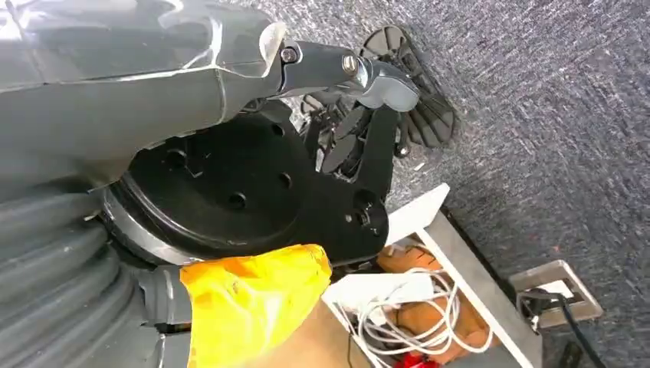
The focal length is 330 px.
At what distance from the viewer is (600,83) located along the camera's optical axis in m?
0.197

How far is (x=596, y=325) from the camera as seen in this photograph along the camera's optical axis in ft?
0.862

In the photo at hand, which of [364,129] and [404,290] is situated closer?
[364,129]

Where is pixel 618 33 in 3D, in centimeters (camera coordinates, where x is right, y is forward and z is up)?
(16.2, 18.3, 8.6)

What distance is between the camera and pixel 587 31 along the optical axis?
190 mm

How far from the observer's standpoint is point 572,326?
0.274 m

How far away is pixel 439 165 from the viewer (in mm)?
266

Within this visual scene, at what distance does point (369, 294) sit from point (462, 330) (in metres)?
0.082

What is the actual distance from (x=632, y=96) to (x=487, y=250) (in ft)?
0.479

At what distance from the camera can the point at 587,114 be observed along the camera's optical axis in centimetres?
20.7

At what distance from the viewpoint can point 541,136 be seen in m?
0.225

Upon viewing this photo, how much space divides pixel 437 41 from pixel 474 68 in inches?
1.25

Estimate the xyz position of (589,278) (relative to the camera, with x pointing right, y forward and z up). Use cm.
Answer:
(20.0, 25.1, -7.2)

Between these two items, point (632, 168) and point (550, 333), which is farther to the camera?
point (550, 333)

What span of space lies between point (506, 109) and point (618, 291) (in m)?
0.163

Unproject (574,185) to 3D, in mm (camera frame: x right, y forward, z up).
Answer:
(172, 229, 0)

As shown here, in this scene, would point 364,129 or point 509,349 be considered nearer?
point 364,129

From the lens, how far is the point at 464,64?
22.6 centimetres

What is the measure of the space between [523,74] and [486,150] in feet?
0.186

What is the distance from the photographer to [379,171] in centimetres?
15.6

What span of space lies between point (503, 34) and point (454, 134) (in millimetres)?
73
